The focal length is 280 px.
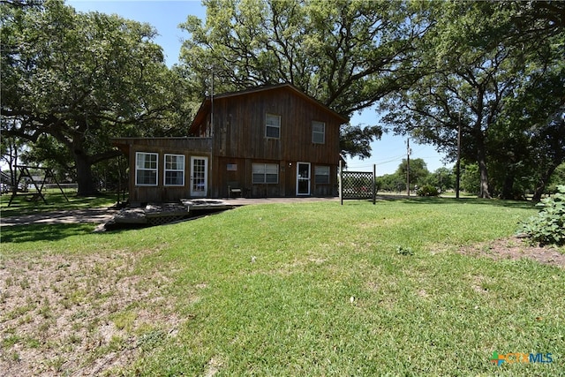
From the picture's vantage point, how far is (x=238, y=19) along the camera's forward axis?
2109 centimetres

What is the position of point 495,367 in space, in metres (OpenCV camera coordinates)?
(1.63, 1.37, 2.12)

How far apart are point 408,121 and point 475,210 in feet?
66.8

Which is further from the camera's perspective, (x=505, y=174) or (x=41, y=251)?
(x=505, y=174)

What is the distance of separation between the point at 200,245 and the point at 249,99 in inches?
427

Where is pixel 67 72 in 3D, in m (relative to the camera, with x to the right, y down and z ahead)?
(-10.51, -5.66, 13.51)

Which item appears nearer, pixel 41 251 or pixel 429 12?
pixel 41 251

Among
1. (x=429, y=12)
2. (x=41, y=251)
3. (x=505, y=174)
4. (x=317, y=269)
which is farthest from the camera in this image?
(x=505, y=174)

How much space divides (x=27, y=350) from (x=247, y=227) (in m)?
4.57

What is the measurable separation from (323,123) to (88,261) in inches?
575

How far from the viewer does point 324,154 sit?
1733cm

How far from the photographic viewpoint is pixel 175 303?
11.9 ft

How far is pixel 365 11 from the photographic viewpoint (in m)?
18.6

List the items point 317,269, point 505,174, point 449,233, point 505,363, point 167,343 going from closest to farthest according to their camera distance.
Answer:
point 505,363 < point 167,343 < point 317,269 < point 449,233 < point 505,174

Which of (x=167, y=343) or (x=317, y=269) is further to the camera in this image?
(x=317, y=269)

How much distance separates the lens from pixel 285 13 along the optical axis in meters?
20.6

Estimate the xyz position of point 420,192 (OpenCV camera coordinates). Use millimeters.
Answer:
(13693, 350, 27375)

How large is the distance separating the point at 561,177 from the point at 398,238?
4389cm

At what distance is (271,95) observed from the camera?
51.6 ft

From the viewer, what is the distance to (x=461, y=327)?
2.57 meters

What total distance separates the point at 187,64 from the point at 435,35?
18314 mm

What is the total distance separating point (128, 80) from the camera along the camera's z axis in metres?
15.7

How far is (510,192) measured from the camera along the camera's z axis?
24.0 metres
